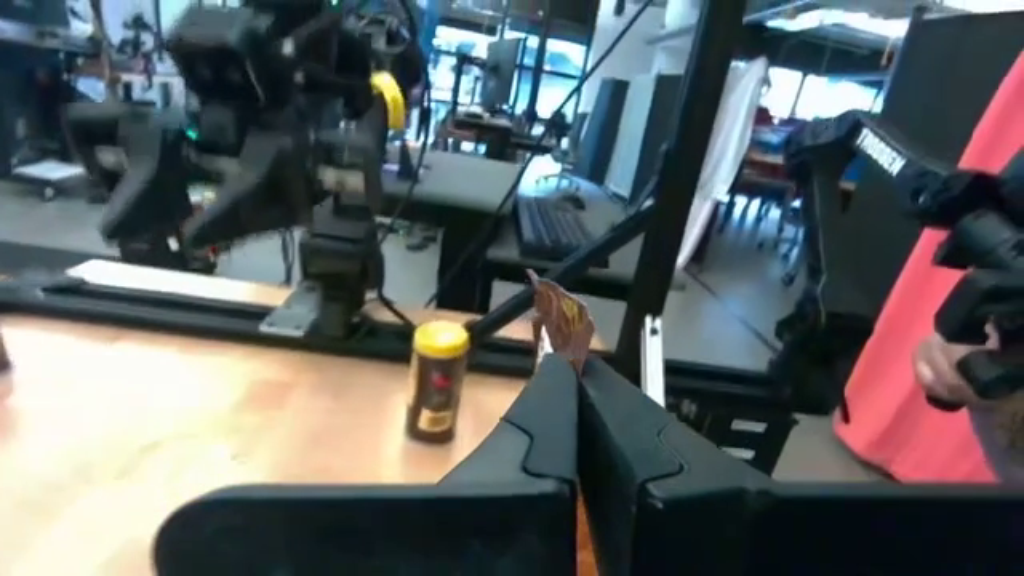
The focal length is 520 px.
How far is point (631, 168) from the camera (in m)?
5.386
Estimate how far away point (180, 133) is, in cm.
30.7
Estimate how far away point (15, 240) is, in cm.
274.9
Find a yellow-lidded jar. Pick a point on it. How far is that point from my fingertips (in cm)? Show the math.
Where the fingertips would meet: at (564, 384), depth ≈ 11.0 cm
Yellow-lidded jar: at (439, 336), depth ≈ 46.3 cm
Forward = object depth - fingertip depth = 46.3 - 11.0 = 35.3 cm
Right of the fingertips ≈ -7.9 cm
Down from the fingertips ≈ 2.0 cm
Straight-line distance = √(forward² + right² + down²) = √(35.3² + (-7.9)² + 2.0²) = 36.2 cm
